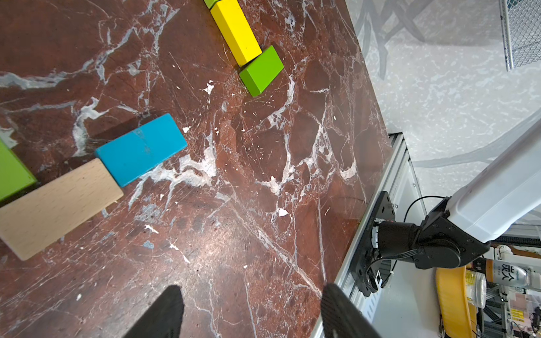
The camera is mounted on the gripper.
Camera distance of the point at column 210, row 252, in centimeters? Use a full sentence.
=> Measured from the camera, the point at column 210, row 252 is 20.6 centimeters away.
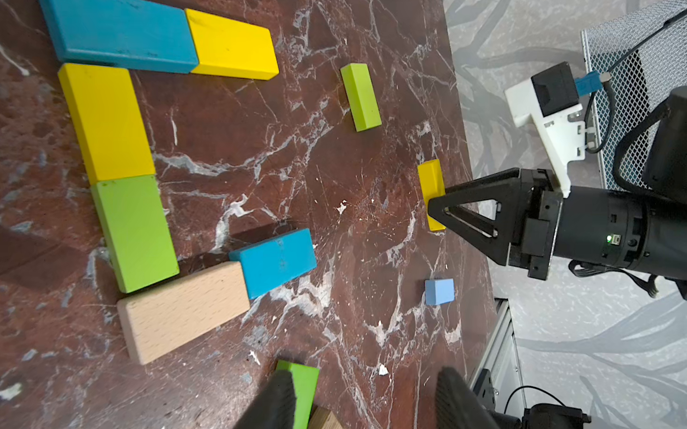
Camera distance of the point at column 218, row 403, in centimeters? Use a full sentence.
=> Measured from the camera, the point at column 218, row 403 is 19.5 centimeters away.
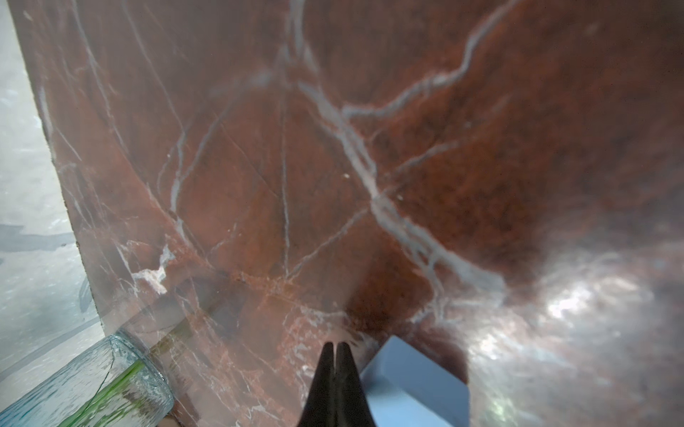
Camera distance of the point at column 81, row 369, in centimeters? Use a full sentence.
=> Measured from the camera, the point at column 81, row 369 is 26.2 centimeters away.
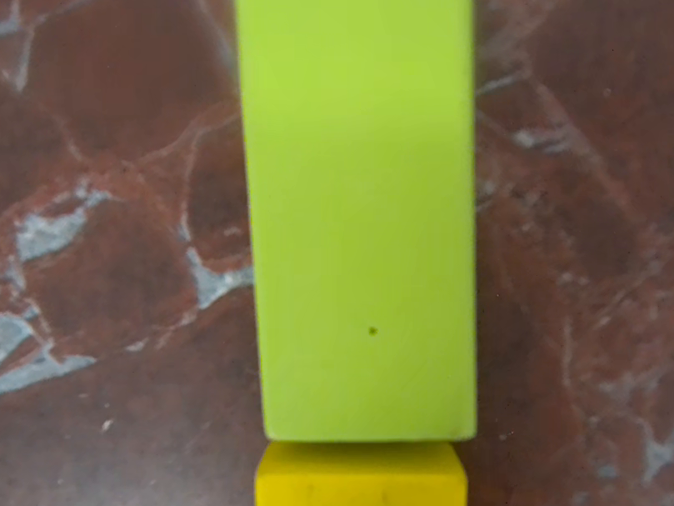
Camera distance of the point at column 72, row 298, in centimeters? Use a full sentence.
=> Measured from the camera, the point at column 72, row 298 is 9.7 centimeters away.
